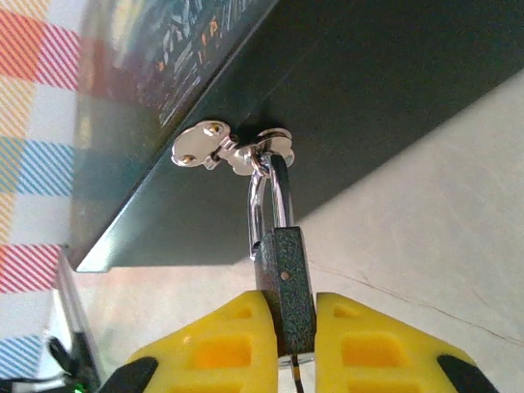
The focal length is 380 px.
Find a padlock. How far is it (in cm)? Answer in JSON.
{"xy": [277, 248], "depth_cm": 8.5}
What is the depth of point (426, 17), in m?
0.081
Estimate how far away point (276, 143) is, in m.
0.103
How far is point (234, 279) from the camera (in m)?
0.232
